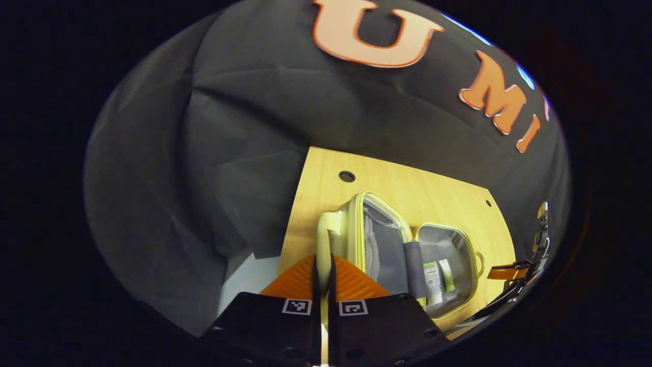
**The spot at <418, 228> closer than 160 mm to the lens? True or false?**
False.

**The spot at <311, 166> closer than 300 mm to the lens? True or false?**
False.

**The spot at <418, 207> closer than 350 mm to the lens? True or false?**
False.

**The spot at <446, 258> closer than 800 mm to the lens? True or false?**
True.

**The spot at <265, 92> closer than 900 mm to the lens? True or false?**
True.

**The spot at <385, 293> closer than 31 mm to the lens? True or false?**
False.

